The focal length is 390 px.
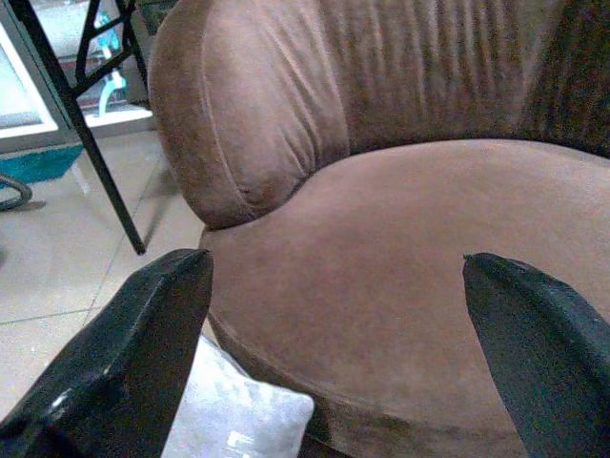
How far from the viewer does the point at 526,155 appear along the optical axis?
24.42 inches

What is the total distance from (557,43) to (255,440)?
0.716 metres

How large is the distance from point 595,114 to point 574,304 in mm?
704

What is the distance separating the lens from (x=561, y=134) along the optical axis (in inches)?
25.93

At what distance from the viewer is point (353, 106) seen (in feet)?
2.197

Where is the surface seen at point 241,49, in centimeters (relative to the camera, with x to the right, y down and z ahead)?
(-9.1, -24.2, 52.0)

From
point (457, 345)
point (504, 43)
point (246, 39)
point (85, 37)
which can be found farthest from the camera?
point (85, 37)

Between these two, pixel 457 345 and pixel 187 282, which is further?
pixel 457 345

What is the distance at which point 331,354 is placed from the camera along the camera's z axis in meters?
0.374

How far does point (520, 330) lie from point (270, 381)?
0.364 metres

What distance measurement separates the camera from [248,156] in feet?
1.701

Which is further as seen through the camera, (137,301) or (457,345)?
(457,345)

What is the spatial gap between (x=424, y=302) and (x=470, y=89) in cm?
45.2

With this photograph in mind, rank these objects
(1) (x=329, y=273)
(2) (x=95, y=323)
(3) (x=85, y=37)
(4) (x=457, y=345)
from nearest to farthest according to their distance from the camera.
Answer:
(2) (x=95, y=323)
(4) (x=457, y=345)
(1) (x=329, y=273)
(3) (x=85, y=37)

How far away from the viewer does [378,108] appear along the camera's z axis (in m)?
0.677

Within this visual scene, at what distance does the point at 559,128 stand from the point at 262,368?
625 millimetres

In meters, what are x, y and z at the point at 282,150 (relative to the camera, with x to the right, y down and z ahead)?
(-0.039, -0.116, 0.574)

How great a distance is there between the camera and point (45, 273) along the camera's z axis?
1.123 m

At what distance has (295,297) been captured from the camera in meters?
0.425

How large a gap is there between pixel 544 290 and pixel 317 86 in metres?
0.603

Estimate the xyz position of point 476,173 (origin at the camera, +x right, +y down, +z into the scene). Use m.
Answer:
(0.246, -0.082, 0.569)

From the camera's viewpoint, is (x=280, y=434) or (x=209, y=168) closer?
(x=280, y=434)

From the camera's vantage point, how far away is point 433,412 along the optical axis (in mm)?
335
